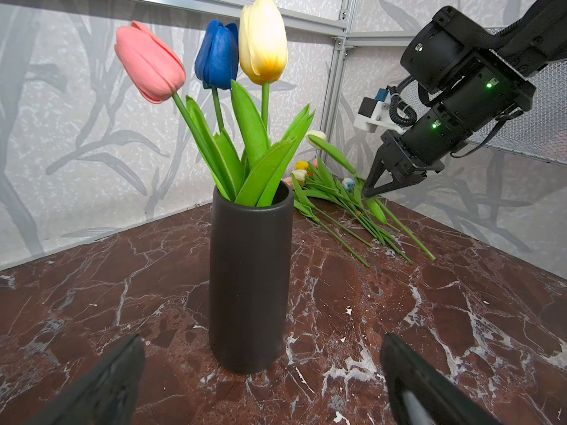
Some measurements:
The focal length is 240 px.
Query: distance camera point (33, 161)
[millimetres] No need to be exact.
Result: 362 millimeters
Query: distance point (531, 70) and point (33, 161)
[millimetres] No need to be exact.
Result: 669 millimeters
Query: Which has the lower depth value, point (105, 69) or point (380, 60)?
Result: point (105, 69)
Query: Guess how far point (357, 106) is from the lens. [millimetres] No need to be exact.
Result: 768 millimeters
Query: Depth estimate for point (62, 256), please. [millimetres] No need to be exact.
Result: 393 millimeters
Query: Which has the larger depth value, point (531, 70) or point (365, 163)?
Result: point (365, 163)
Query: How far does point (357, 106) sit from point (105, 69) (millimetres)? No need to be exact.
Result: 663 millimeters
